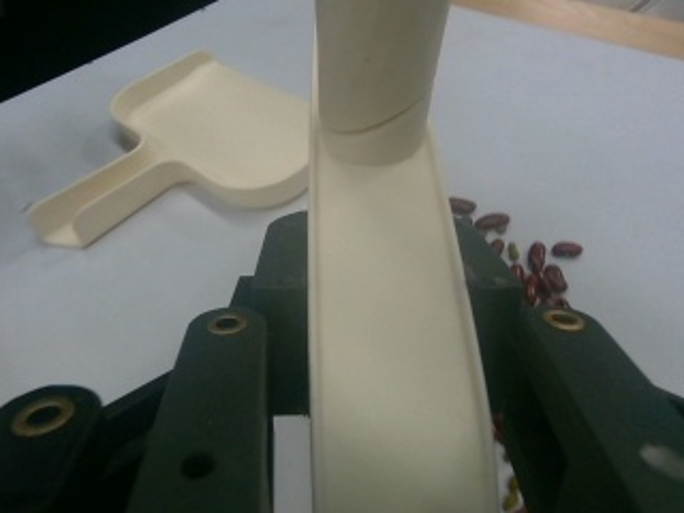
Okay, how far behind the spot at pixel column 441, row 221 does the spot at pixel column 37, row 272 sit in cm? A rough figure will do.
16cm
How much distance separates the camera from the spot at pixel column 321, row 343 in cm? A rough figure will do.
7cm
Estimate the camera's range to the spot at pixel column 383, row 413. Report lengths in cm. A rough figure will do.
7cm
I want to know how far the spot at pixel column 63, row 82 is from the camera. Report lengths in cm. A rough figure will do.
39cm
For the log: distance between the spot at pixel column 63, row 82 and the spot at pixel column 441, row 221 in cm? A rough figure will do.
42cm
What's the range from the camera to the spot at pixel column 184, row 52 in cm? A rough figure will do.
40cm
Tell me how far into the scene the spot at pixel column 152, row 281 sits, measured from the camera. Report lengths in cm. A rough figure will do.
24cm
